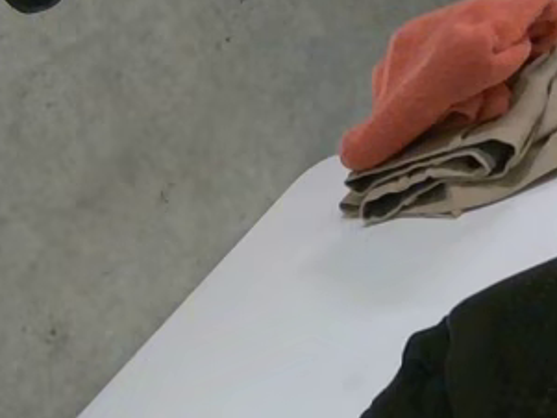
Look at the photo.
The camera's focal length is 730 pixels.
Where along the depth axis is pixel (x=513, y=189), counting from the camera?
[A] 586 mm [B] 1191 mm [C] 411 mm [D] 836 mm
Answer: [A] 586 mm
Camera-to-pixel (x=195, y=282) range?
[A] 110 mm [B] 434 mm [C] 862 mm [D] 218 mm
Answer: [C] 862 mm
I want to know how far pixel (x=419, y=206) is from the camera.
[A] 989 mm [B] 1492 mm [C] 435 mm [D] 656 mm
Answer: [D] 656 mm
How far away does pixel (x=60, y=263) sit from the point where this was shot?
[A] 1372 mm [B] 751 mm [C] 2507 mm
Answer: [B] 751 mm
